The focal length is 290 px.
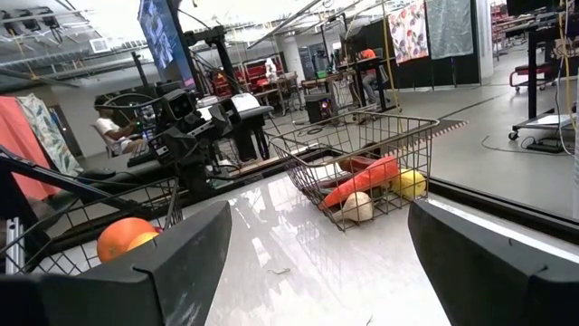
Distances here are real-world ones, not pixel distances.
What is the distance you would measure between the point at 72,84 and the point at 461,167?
541.9cm

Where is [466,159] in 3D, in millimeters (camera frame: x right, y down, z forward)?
(1546, -42, 2608)

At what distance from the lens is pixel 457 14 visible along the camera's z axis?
16.111ft

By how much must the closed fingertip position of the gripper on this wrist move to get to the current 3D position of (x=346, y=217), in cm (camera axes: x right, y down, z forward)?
(7.8, 6.7, 36.9)

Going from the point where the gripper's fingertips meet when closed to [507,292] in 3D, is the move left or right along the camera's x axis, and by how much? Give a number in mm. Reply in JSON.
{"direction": "right", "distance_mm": 40}

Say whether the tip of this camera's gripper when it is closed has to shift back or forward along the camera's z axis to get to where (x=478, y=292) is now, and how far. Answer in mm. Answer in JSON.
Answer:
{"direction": "back", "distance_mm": 31}

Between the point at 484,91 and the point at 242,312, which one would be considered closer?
the point at 242,312

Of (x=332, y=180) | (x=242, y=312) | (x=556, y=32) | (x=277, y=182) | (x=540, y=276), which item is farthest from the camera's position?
(x=556, y=32)

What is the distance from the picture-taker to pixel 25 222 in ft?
2.092

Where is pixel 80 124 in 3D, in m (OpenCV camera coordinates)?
(-3.383, -0.641, 4.686)

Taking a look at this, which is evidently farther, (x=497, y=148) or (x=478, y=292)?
(x=497, y=148)

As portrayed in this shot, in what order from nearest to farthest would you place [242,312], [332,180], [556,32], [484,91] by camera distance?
[242,312], [332,180], [556,32], [484,91]

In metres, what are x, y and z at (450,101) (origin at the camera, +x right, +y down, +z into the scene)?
(2.499, -0.992, 4.653)

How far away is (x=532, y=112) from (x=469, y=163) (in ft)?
3.265

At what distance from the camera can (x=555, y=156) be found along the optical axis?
89.10 inches

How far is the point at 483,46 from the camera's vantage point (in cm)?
504.1

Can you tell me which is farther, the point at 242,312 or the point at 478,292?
the point at 242,312

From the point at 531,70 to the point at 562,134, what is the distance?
0.673 meters

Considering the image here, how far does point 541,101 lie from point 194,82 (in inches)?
149.58

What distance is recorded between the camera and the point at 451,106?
437.3 cm

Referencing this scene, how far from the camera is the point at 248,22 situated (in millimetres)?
5000

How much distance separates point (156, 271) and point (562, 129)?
128.70 inches

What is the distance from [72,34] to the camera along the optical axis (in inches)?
174.20

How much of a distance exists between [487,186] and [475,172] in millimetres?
280

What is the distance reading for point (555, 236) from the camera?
330 millimetres

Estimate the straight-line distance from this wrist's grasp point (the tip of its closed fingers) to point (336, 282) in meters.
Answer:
0.276

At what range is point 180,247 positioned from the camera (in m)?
0.076
